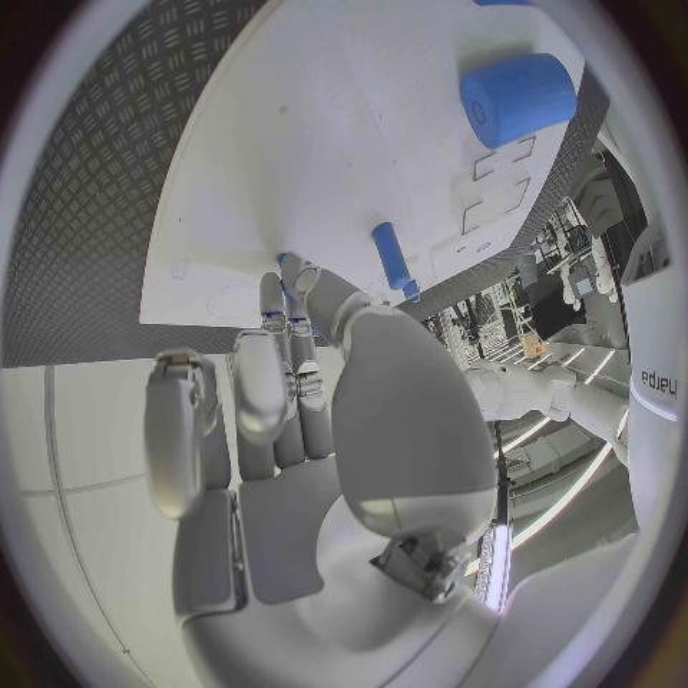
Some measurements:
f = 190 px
* **the spot at 349,165 observed depth:** 0.090 m
* **depth of the spot at 248,188:** 0.083 m
* **camera-to-spot at 265,155 distance:** 0.071 m
* **distance from camera to the spot at 284,224:** 0.115 m
* **farther of the spot at 287,245 and the spot at 240,284:** The spot at 240,284
* **the spot at 337,126 z distance from camera:** 0.069 m
